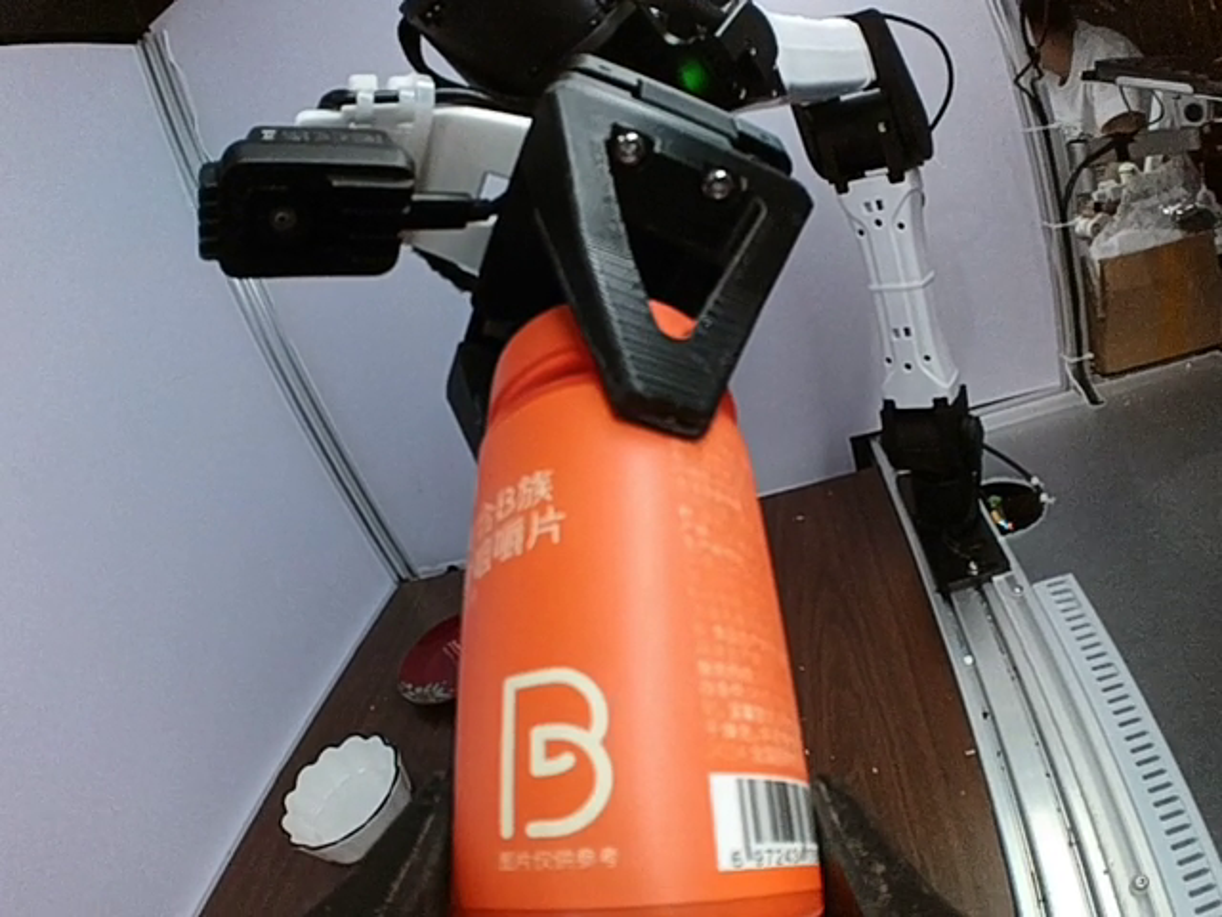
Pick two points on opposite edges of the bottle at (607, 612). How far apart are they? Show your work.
Actual size ≈ 4.5 cm
Edges: (464, 612), (778, 612)
Size in the image = 778 - 464 = 314 px
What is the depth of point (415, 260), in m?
0.759
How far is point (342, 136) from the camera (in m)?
0.133
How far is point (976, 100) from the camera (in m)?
0.563
